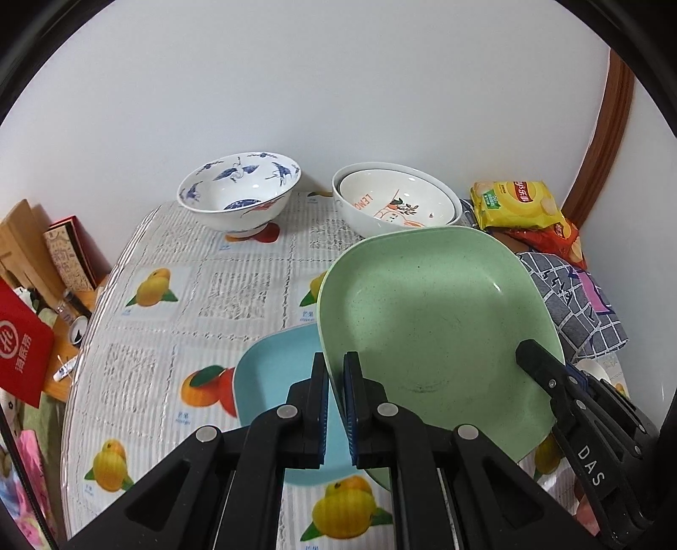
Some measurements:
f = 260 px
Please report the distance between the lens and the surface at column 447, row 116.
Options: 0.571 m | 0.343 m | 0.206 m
0.343 m
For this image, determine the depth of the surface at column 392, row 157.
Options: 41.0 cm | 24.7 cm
41.0 cm
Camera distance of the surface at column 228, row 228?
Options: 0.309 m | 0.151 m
0.309 m
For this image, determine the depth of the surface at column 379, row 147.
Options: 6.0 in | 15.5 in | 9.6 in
15.5 in
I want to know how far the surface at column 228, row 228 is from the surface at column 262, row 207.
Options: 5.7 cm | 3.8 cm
5.7 cm
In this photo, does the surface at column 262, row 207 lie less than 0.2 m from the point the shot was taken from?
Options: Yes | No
No
